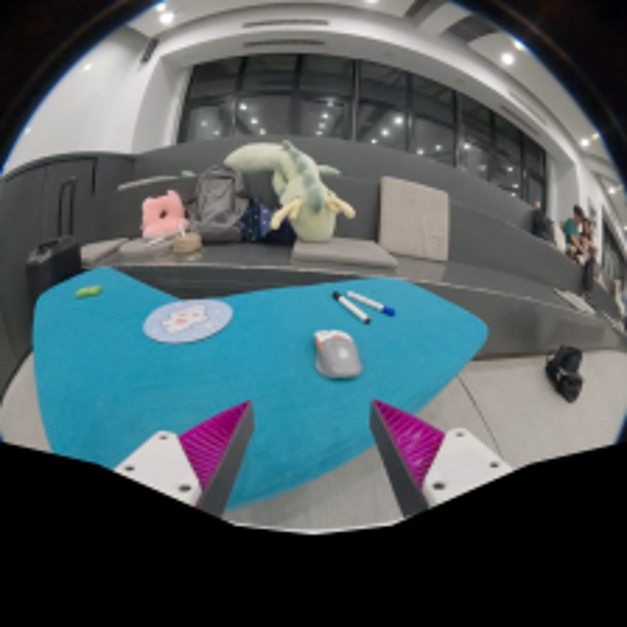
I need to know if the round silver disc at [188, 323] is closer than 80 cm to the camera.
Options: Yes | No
Yes
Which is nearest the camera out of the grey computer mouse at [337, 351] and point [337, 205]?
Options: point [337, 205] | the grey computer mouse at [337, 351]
the grey computer mouse at [337, 351]
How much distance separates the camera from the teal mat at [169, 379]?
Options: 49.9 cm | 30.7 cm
30.7 cm
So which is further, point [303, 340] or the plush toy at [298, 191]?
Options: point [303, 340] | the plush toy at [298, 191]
the plush toy at [298, 191]
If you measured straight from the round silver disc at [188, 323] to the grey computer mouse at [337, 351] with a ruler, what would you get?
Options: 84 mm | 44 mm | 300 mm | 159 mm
300 mm
